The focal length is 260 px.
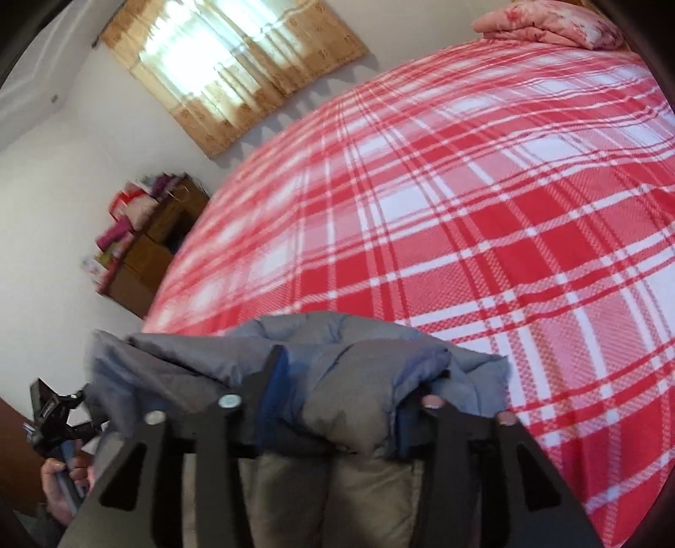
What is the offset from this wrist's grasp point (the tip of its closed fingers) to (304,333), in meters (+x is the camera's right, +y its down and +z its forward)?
(-0.017, -0.007, 0.033)

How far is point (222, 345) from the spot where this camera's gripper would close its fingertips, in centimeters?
6.3

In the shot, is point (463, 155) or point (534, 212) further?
point (463, 155)

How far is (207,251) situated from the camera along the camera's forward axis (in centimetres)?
50.7

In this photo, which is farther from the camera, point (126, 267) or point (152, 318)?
point (126, 267)

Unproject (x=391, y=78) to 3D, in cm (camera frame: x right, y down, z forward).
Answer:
(20.2, -68.4, 61.8)

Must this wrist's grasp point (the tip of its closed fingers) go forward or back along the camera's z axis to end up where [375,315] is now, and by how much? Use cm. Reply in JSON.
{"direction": "forward", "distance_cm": 4.3}

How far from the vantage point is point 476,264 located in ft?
0.48

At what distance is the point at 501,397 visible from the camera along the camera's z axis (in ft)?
0.31

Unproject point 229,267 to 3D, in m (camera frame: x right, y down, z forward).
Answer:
(-0.155, -0.031, 0.375)

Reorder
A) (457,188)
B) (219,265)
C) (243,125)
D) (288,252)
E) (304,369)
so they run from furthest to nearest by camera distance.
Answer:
(243,125), (219,265), (288,252), (457,188), (304,369)

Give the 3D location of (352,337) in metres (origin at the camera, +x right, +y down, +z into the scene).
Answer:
(0.013, 0.029, 0.147)

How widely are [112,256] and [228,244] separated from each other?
158.8 centimetres

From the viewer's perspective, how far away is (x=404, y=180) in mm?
241

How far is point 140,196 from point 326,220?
2.17m

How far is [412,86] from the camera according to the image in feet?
1.46

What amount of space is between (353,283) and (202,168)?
7.548 feet

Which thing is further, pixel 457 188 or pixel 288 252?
pixel 288 252

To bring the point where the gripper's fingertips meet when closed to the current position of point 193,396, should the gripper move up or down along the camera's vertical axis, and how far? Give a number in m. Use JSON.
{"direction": "down", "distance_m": 0.024}

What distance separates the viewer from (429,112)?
0.31 meters

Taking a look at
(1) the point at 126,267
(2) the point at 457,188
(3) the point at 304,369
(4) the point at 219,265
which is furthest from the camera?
(1) the point at 126,267

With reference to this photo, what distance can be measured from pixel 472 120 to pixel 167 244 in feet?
6.77

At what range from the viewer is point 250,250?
359mm

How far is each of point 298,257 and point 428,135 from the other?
0.22 meters

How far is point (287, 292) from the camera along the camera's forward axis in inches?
9.63

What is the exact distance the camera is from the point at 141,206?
1.52m

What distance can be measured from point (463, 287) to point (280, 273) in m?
0.19
